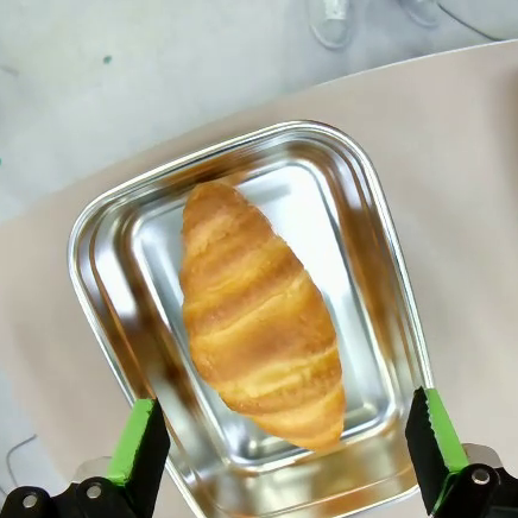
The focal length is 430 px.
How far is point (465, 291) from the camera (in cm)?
22.3
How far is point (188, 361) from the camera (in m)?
0.230
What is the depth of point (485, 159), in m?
0.204
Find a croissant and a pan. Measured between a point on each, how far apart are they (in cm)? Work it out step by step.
Croissant: pixel (256, 311), depth ≈ 18.1 cm
Pan: pixel (111, 254), depth ≈ 19.2 cm
Difference across the image ≈ 7.2 cm
Depth difference = 19.2 - 18.1 = 1.1 cm
Distance = √(difference across the image² + depth difference²) = √(7.2² + 1.1²) = 7.3 cm
